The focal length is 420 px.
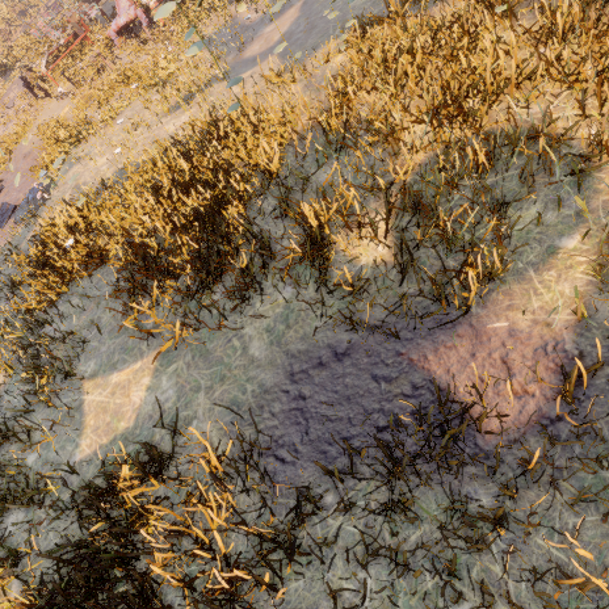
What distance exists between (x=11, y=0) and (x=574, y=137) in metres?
58.0

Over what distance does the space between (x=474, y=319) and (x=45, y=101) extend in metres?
21.5

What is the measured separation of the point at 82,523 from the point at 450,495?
3735 millimetres

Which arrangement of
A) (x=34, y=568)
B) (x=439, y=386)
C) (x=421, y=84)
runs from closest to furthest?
1. (x=439, y=386)
2. (x=34, y=568)
3. (x=421, y=84)

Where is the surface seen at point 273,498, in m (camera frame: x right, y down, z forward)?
(-0.29, 1.86, 3.93)

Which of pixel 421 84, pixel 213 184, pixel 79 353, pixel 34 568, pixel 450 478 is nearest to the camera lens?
pixel 450 478

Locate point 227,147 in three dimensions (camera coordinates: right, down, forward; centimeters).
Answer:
(-134, -276, 776)

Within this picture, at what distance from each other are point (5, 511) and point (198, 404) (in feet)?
9.07

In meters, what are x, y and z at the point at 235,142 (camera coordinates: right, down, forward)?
(-1.16, -2.75, 7.48)

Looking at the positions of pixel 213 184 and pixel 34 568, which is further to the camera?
pixel 213 184

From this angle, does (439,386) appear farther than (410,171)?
No

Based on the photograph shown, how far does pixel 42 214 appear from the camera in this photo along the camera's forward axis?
984cm

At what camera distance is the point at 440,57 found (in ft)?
20.5

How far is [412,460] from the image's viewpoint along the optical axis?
10.9ft

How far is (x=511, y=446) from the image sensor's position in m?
3.23

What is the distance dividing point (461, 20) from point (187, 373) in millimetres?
6319

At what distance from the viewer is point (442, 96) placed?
206 inches

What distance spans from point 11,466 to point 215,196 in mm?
4835

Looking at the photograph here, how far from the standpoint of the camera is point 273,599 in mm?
3412

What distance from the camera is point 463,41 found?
5.98m

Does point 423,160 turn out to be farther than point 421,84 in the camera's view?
No

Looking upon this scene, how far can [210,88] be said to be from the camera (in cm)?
1065

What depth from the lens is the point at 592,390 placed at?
10.5 ft
